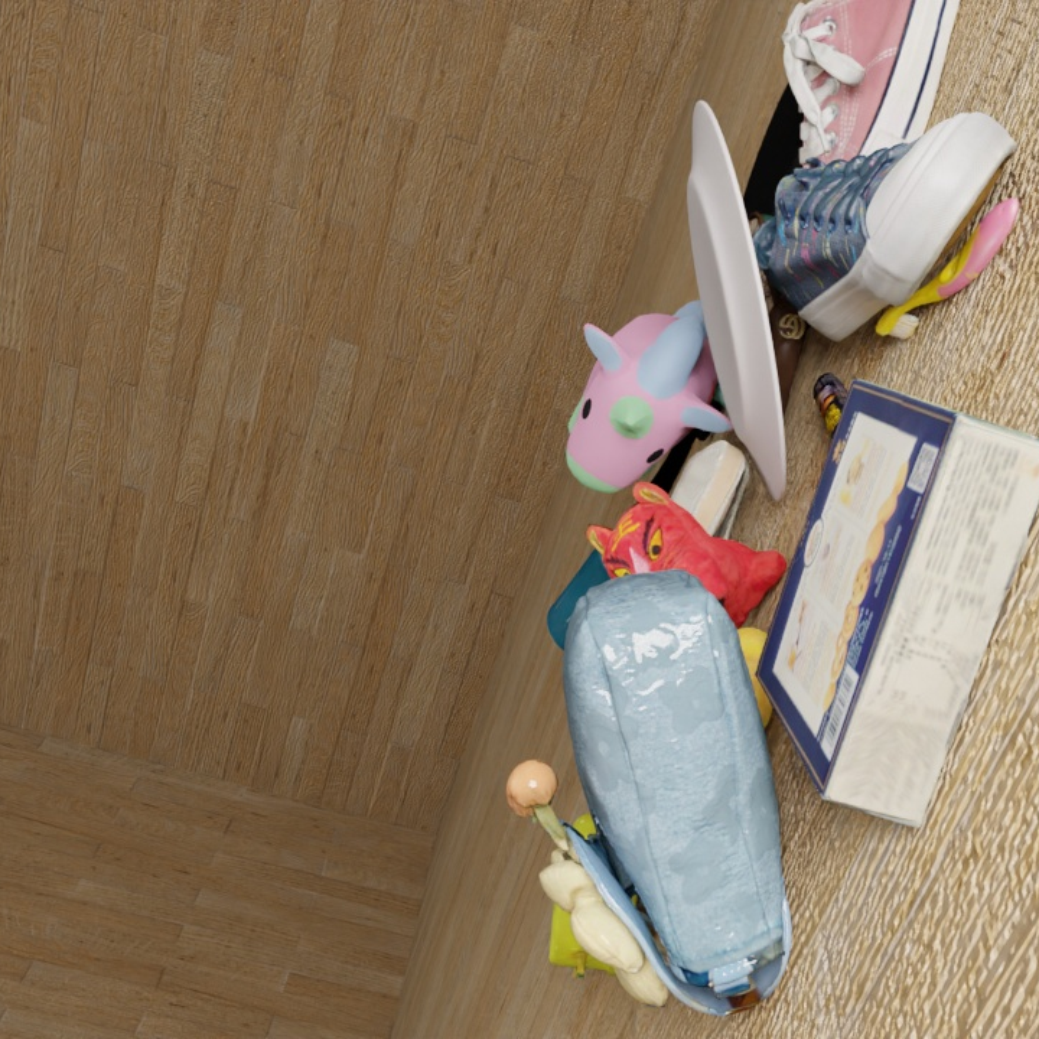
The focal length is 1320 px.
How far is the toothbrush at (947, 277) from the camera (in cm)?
61.1
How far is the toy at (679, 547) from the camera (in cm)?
78.1
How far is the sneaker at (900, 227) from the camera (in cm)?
63.7
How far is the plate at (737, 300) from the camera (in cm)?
80.5
